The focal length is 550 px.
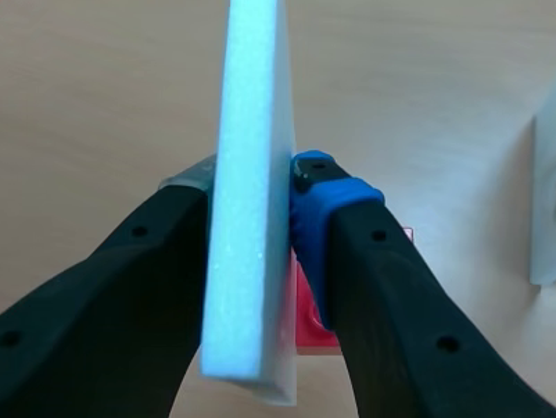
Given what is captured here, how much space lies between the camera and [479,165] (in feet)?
0.816

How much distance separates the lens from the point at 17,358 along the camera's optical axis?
0.217ft

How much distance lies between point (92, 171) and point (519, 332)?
0.660 ft

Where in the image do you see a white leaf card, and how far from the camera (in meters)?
[253,81], 0.089 meters

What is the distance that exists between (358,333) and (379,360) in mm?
13

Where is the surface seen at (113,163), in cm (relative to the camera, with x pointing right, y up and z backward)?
(-7.7, 2.2, -26.1)

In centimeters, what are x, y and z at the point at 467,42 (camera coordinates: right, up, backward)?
(10.2, 8.9, -27.8)

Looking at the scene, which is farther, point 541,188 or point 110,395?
point 541,188

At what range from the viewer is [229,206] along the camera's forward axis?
3.29 inches

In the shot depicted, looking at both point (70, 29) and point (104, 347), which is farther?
point (70, 29)

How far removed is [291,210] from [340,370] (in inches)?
4.82

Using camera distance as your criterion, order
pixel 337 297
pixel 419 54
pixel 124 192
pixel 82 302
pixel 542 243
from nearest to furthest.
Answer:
pixel 82 302, pixel 337 297, pixel 542 243, pixel 124 192, pixel 419 54

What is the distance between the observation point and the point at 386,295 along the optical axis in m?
0.075

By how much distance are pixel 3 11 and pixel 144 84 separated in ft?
0.326

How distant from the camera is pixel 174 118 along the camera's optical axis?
269 mm

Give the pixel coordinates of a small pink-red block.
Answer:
[315,318]

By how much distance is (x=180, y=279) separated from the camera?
10.3cm

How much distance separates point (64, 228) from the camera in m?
0.250

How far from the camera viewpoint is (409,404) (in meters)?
0.063
